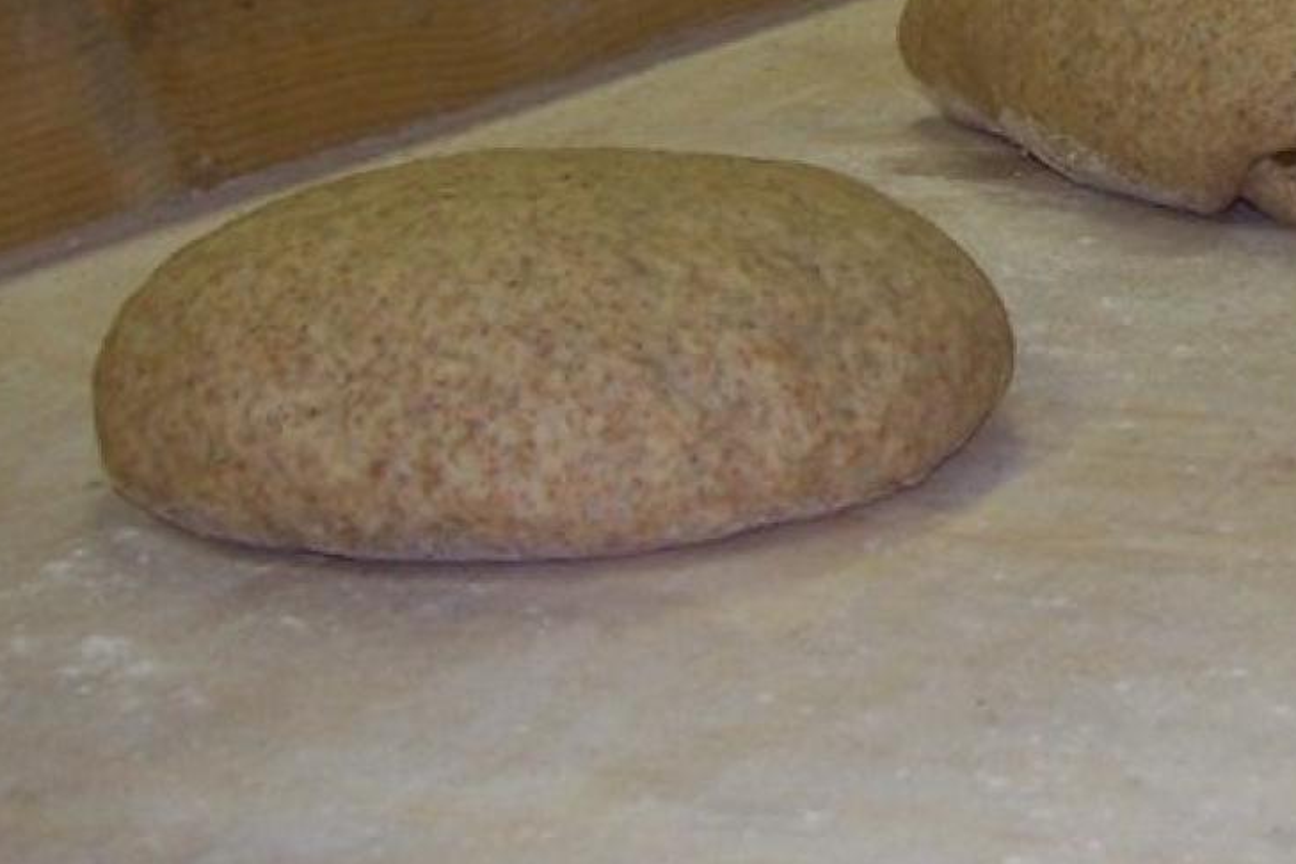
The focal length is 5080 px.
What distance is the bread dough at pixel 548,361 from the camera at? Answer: around 132 cm
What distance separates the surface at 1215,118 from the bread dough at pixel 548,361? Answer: around 26 cm
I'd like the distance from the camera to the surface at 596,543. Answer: around 130 cm
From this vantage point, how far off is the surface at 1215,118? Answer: around 151 cm
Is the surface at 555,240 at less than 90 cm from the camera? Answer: no
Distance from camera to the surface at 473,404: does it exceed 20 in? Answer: yes
